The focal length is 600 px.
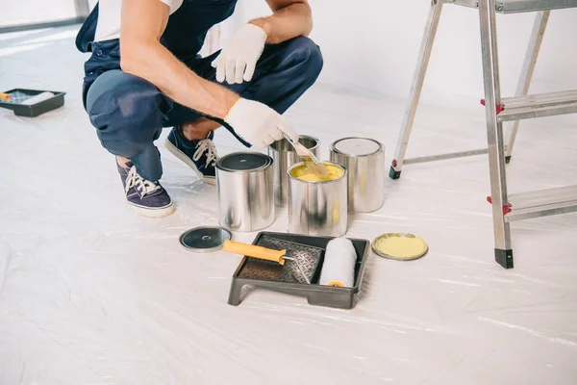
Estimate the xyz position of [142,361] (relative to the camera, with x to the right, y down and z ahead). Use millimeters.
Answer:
(-320, 371, 1312)

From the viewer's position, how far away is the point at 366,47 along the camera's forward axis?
3170 mm

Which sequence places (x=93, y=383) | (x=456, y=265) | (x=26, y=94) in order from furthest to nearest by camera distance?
(x=26, y=94), (x=456, y=265), (x=93, y=383)

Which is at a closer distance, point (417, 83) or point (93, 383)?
point (93, 383)

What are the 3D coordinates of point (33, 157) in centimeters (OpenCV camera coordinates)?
(-106, -15, 247)

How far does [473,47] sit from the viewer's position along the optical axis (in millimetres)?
2795

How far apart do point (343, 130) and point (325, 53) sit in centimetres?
84

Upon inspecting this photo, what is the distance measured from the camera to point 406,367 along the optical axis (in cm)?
127

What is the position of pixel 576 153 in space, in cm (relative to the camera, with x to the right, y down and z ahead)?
(113, -15, 234)

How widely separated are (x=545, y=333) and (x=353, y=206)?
75cm

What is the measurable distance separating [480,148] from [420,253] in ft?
2.84

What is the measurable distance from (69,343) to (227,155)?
78 cm

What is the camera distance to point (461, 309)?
4.76 feet

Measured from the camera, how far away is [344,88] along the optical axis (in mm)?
3275

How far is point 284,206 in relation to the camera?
6.71 feet

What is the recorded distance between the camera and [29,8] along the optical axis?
16.3 ft

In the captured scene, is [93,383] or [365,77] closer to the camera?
[93,383]

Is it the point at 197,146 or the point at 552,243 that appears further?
the point at 197,146

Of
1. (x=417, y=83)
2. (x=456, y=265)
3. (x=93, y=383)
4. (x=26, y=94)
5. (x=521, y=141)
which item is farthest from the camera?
(x=26, y=94)

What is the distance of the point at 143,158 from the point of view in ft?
6.28

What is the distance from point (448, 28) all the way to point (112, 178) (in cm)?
171

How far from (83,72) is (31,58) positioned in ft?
1.99

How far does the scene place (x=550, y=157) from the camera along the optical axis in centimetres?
231
